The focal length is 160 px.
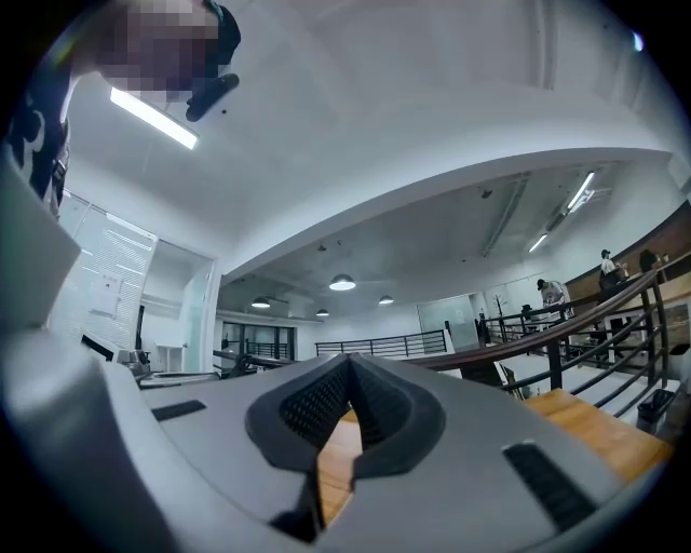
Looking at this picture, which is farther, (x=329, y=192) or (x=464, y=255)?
(x=464, y=255)

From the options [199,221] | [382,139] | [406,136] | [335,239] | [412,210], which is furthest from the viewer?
[335,239]

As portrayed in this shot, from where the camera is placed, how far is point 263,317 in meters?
5.004

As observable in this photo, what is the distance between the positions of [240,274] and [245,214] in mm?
1175

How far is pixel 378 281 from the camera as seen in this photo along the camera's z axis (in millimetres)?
6893

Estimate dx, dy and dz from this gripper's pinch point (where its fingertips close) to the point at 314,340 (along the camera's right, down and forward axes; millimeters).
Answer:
(-1666, 3271, 7713)

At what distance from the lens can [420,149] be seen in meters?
1.115

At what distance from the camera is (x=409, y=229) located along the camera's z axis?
3.931m

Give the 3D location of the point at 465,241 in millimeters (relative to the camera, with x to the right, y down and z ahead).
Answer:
(3686, -1050, 4405)

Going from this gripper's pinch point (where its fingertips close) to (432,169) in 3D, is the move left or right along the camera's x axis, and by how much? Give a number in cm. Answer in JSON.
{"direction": "right", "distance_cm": 62.9}

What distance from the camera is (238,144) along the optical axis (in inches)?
67.99

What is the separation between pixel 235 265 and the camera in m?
2.073

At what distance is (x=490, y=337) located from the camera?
493.8 cm

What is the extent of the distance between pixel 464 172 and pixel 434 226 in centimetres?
326.2

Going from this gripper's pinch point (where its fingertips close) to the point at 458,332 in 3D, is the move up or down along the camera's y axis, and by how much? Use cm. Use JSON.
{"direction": "down", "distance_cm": 227.5}

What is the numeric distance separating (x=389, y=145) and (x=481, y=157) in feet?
2.797

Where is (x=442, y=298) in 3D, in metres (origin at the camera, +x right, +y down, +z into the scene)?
(3.599, 0.905, 5.703)

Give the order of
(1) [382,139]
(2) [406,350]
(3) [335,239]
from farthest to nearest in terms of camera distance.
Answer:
(2) [406,350], (3) [335,239], (1) [382,139]

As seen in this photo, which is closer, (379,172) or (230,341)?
(379,172)

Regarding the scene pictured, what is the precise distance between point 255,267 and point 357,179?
170.9 centimetres

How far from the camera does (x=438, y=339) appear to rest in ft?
19.163

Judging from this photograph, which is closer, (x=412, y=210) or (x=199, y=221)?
(x=199, y=221)

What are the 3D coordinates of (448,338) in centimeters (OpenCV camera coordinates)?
(373.7, 236.5, 527.9)

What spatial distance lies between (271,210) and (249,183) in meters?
0.987

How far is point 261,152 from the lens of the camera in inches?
76.52

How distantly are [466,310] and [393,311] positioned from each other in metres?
3.079

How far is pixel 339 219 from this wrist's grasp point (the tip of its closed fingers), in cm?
137.7
